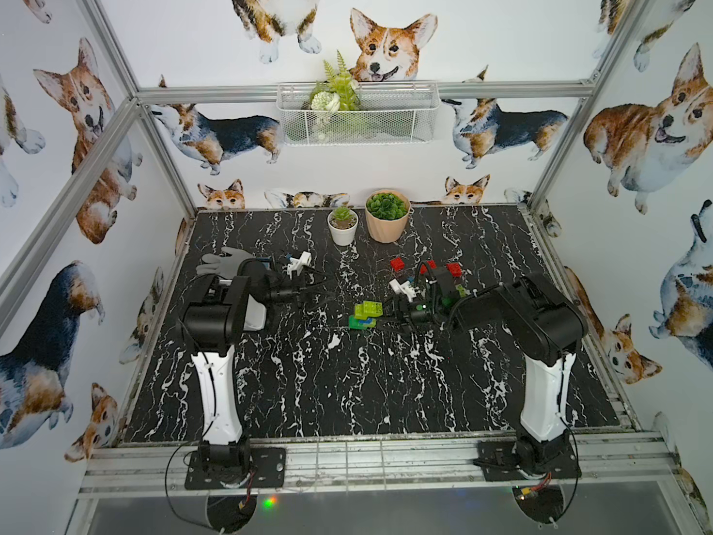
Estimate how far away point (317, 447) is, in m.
0.78
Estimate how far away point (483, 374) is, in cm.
88.5
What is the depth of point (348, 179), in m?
1.21
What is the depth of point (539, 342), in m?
0.54
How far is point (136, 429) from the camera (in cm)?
81.1
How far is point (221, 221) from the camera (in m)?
1.22
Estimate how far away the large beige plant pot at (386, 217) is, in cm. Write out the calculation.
True size ≈ 13.1 cm
Opposite edges: (364, 217), (409, 217)
Size in pixels = 409 - 364 = 45 px
Focal length ≈ 360 px
Depth = focal length × true size / size in pixels = 360 × 13.1 / 45 = 104.8 cm
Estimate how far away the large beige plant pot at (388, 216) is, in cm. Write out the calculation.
True size ≈ 17.1 cm
Opposite edges: (388, 189), (388, 244)
Size in pixels = 244 - 189 = 55 px
Depth = focal length × true size / size in pixels = 360 × 17.1 / 55 = 111.9 cm
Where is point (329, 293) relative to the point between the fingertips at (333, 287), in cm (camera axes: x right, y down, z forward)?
-1.2, 2.3, 4.1
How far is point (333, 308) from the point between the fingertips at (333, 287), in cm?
11.5
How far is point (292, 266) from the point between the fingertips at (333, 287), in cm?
11.8
